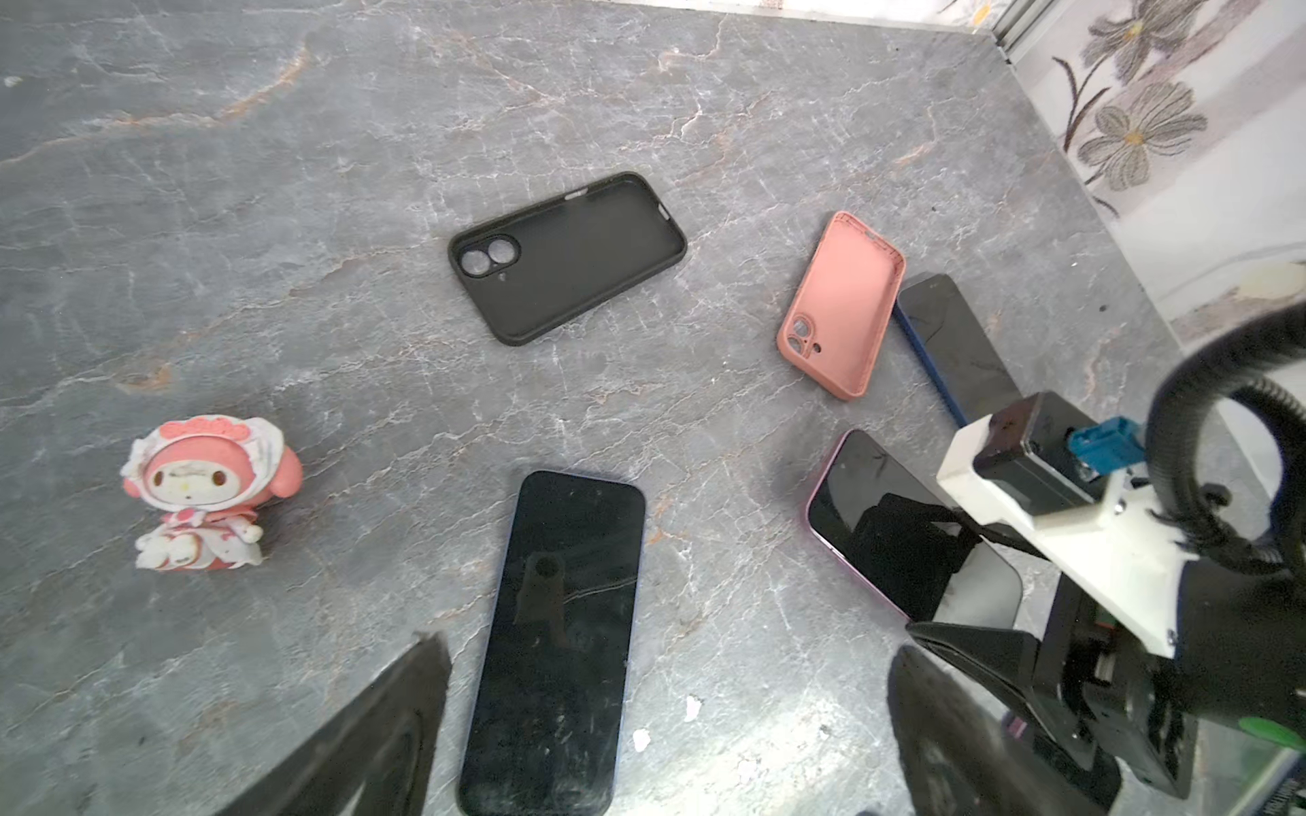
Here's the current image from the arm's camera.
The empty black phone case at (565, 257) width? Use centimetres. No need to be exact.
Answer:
approximately 8 centimetres
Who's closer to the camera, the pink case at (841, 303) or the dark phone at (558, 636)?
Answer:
the dark phone
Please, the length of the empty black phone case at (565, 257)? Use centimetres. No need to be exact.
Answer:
approximately 15 centimetres
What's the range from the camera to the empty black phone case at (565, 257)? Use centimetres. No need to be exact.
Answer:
approximately 30 centimetres
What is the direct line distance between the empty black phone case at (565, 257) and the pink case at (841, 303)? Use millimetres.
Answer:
approximately 213 millimetres
